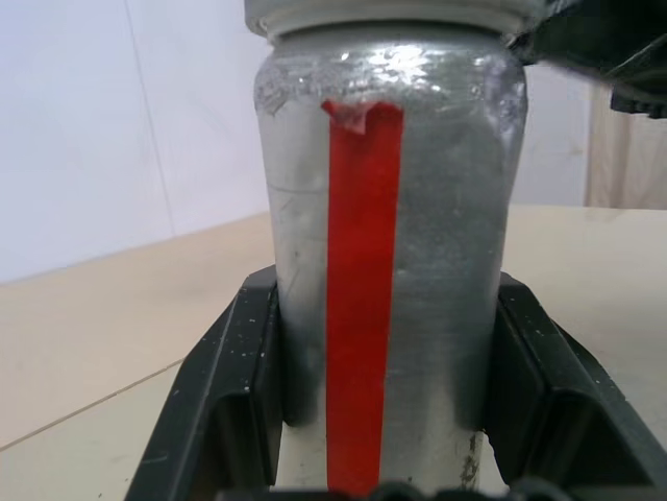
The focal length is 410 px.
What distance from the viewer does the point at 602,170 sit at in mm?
847

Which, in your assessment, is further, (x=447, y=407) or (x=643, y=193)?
(x=643, y=193)

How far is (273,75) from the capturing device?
0.203ft

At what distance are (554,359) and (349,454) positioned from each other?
38mm

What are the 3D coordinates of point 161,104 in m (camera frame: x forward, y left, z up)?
(0.619, 0.262, 0.223)

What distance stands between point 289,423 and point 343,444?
0.038ft

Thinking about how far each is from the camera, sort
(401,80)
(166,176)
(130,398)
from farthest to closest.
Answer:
(166,176) > (130,398) > (401,80)

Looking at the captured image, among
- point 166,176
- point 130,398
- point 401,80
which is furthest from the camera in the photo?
point 166,176

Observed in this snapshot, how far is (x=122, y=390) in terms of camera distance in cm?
26.5

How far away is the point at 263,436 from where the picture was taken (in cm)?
6.1

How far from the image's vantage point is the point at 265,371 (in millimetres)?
61

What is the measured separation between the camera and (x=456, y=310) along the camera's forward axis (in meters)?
0.063

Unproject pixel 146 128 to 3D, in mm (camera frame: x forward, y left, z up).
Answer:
(610, 280, 184)

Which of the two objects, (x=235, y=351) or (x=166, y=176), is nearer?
(x=235, y=351)

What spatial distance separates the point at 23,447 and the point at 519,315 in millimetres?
265

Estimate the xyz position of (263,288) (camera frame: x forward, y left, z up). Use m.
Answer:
(0.076, 0.013, -0.007)

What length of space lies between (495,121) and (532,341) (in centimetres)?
3.4

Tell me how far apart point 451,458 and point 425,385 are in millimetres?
19

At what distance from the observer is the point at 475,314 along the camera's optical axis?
6.5 centimetres

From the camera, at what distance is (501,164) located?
0.198 feet

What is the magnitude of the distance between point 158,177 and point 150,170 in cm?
1.7

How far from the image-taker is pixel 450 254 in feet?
0.197

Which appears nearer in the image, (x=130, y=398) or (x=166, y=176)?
(x=130, y=398)
